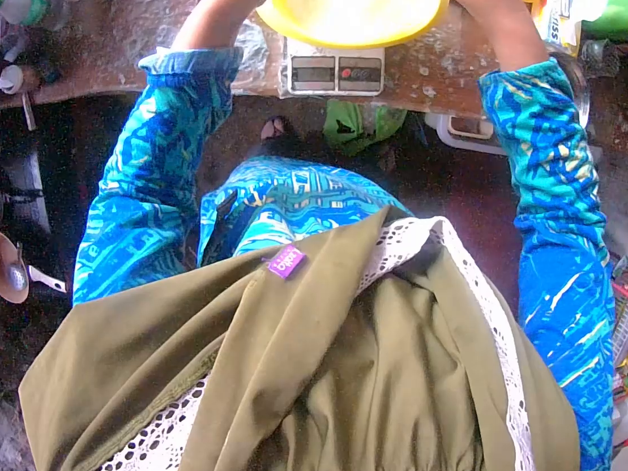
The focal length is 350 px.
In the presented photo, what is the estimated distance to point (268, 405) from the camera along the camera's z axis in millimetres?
143

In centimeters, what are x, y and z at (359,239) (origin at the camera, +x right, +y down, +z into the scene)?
(2.8, 0.3, 21.7)

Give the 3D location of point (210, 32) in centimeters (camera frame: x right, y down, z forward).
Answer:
(-8.0, -15.4, 22.7)

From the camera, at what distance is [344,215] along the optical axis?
336 mm

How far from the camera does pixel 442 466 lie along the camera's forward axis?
14.0 centimetres

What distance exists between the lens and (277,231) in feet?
0.91

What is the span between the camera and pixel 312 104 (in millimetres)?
1162

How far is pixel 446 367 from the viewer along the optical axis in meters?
0.18

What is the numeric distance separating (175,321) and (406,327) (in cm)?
12.9

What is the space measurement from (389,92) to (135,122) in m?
0.42

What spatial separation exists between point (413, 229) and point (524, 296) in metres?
0.13

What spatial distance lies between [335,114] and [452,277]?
0.89 m

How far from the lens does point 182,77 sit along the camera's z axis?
0.24m

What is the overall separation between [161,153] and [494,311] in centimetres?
28.0

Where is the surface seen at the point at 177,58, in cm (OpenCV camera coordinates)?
(-10.6, -13.4, 23.0)

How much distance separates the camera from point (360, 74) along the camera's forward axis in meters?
0.51

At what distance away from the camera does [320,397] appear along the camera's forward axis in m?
0.16
